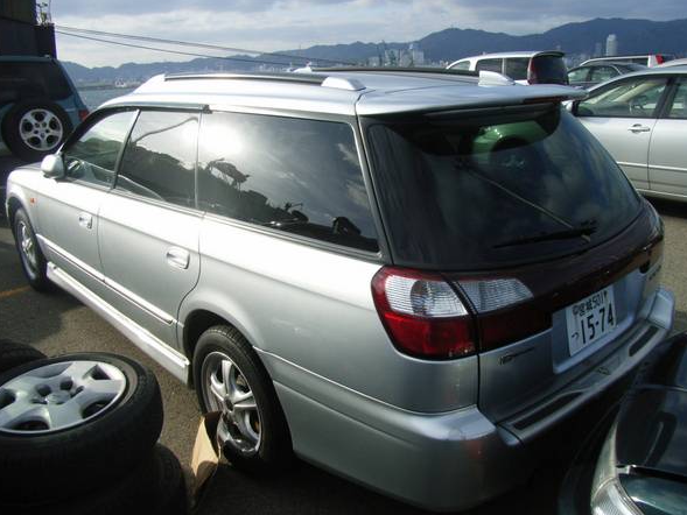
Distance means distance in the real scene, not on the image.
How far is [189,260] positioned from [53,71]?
21.9 feet

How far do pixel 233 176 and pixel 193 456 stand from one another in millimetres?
1246

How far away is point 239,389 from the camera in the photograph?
255 centimetres

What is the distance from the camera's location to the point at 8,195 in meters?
4.87

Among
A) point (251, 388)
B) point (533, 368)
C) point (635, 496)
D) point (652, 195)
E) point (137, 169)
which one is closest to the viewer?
point (635, 496)

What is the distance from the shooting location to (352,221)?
2017mm

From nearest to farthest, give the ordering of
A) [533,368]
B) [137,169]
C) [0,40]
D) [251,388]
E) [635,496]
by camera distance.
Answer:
[635,496] → [533,368] → [251,388] → [137,169] → [0,40]

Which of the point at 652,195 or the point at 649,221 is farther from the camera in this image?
the point at 652,195

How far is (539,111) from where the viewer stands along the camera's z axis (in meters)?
2.33

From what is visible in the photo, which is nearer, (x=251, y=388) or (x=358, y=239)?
(x=358, y=239)

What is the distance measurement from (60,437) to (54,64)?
290 inches

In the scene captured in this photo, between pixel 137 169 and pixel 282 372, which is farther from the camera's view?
pixel 137 169

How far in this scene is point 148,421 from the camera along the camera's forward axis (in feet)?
7.10

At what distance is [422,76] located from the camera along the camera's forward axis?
2723 mm

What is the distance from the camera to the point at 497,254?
1.90 metres

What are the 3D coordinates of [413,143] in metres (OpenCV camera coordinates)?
(0.24, -0.38, 1.97)

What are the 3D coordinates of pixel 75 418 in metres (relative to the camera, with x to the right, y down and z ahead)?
(-0.99, 0.60, 2.17)

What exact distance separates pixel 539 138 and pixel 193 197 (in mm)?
1534

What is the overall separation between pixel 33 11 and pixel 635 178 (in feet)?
34.1

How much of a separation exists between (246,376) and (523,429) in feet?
3.57

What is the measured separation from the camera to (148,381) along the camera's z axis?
2341 mm

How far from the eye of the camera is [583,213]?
223cm

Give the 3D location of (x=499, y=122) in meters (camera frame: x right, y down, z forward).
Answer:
(0.58, -0.50, 2.15)
